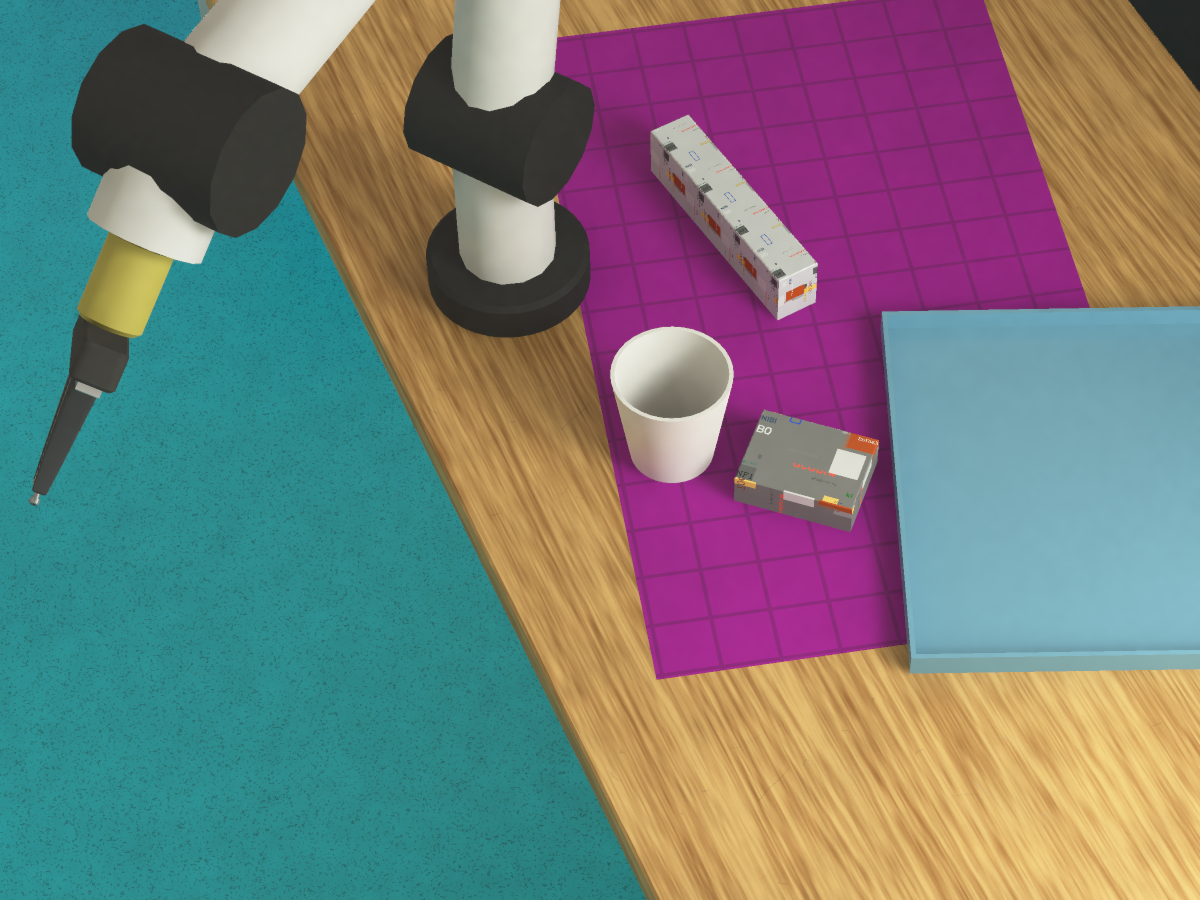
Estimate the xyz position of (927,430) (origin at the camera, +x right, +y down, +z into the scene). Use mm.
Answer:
(239, -14, 2160)

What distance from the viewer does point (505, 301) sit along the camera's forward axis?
220.2 cm

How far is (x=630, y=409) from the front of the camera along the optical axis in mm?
2070

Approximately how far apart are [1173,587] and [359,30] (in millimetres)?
827

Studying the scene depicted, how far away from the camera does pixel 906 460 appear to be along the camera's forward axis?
2.144m

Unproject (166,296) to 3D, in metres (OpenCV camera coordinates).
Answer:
(-0.494, -0.175, 3.375)

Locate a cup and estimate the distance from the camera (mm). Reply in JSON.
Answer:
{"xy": [671, 390], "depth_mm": 2153}

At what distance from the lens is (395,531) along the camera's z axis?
10.376ft

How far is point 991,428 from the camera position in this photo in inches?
85.05

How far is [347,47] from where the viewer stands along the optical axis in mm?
2422

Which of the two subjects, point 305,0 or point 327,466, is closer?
point 305,0

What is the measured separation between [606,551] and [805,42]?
53.6 cm

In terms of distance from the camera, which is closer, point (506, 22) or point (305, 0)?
point (305, 0)

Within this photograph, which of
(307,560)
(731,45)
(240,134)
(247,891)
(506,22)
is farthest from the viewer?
(307,560)

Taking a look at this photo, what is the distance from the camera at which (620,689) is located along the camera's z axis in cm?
203.0

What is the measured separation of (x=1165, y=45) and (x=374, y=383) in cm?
101.7

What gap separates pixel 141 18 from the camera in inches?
143.97

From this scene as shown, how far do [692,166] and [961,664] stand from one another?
472mm
